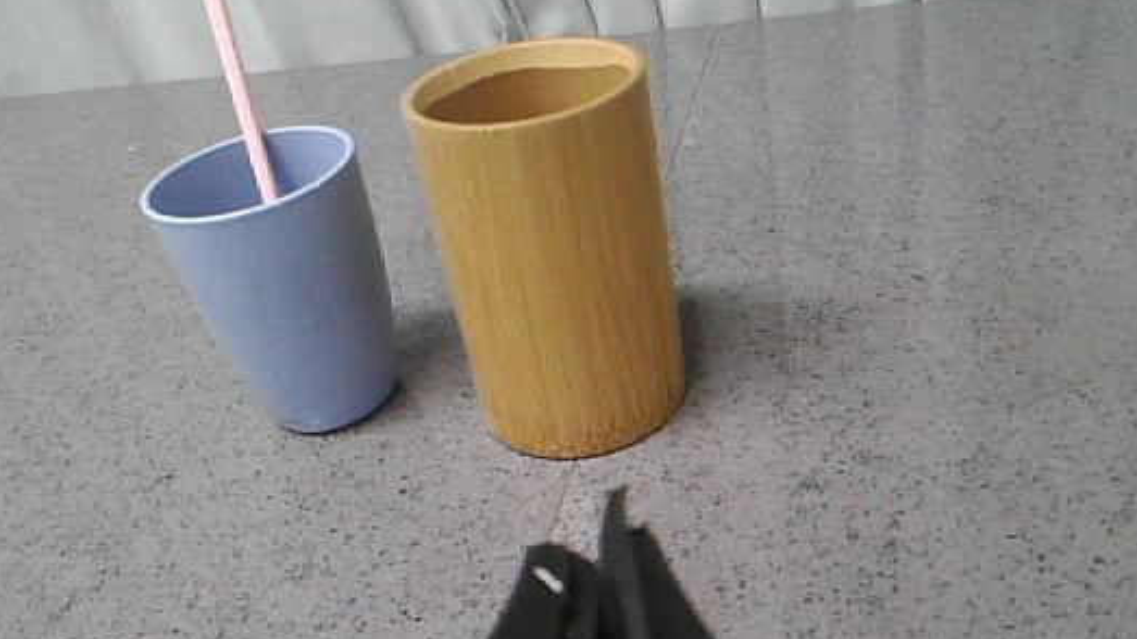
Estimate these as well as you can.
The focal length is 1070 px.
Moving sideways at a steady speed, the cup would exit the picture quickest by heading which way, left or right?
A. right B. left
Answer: B
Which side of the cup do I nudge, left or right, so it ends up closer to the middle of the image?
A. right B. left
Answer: B
